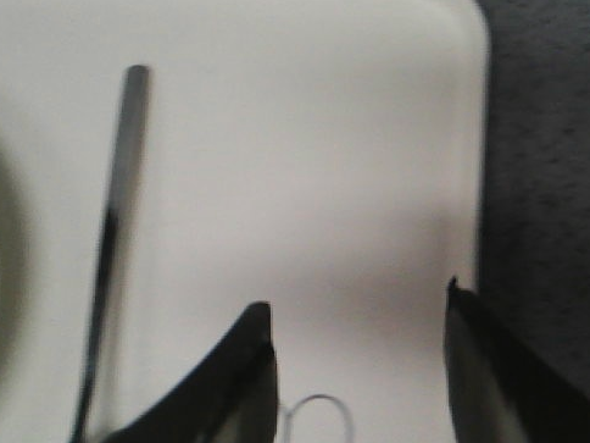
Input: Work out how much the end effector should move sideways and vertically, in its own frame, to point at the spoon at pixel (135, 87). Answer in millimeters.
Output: 87 mm left / 21 mm up
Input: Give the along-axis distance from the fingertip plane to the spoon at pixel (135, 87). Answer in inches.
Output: 5.2 in
